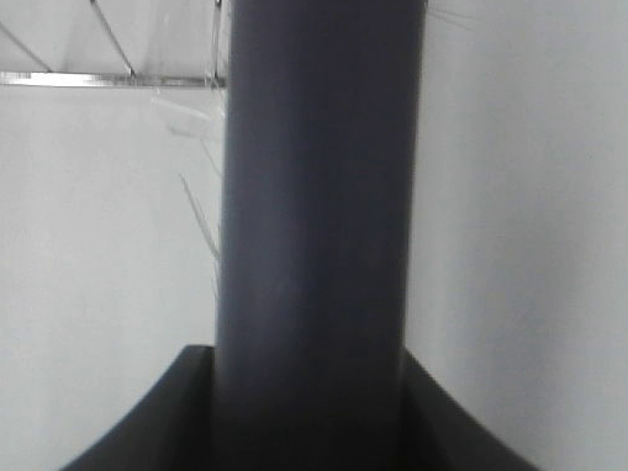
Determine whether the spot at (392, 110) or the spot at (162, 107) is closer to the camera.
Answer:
the spot at (392, 110)
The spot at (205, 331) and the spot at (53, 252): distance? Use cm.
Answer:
about 8.2 centimeters
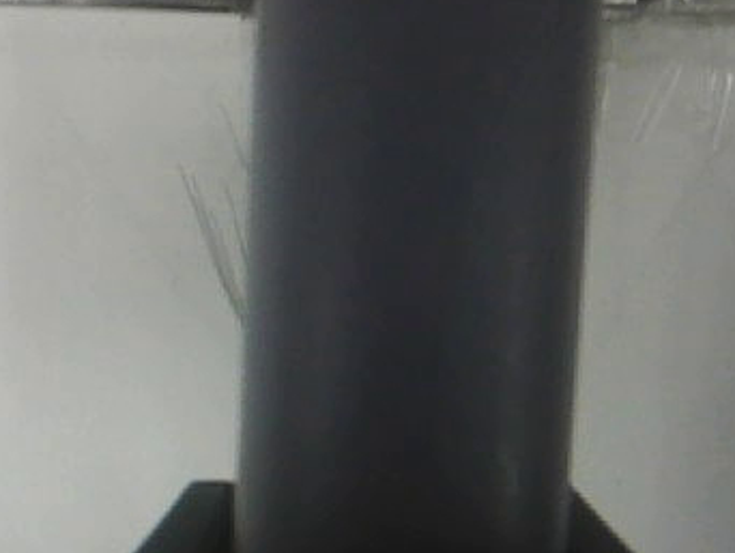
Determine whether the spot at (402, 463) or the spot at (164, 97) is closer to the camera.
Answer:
the spot at (402, 463)
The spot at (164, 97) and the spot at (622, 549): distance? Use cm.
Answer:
about 11.5 centimeters
